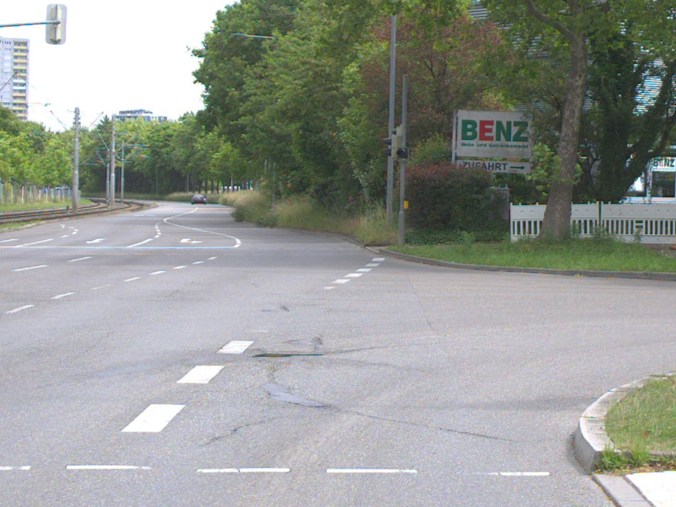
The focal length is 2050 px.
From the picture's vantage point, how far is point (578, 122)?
174 feet

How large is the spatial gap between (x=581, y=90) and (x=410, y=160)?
193 inches

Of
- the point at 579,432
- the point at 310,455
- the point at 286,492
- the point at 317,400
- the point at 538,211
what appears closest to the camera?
the point at 286,492

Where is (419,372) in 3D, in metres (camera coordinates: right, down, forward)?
(0.70, 1.01, 17.54)

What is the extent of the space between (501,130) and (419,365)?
124 ft

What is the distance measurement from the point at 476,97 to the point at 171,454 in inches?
1883

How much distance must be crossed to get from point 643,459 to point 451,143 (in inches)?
1767

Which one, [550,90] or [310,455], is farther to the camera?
[550,90]

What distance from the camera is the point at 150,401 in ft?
47.7

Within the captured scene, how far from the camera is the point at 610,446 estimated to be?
11.6 meters

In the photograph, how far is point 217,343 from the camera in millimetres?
19972

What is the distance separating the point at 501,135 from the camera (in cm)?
5518

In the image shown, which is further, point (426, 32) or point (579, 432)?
point (426, 32)

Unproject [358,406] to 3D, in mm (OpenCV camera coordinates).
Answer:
(141, 1075, 14514)

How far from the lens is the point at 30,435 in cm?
1264

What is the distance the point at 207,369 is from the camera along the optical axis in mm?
17137

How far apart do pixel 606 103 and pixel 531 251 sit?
9.30 m

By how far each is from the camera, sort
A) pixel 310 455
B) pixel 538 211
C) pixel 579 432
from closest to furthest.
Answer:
pixel 310 455
pixel 579 432
pixel 538 211

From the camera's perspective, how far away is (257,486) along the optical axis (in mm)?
10786

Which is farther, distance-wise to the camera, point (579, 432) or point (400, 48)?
point (400, 48)

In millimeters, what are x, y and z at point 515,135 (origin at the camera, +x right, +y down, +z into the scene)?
(4761, -3153, 55153)

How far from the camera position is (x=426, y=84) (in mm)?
51344

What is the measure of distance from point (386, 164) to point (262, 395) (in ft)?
156
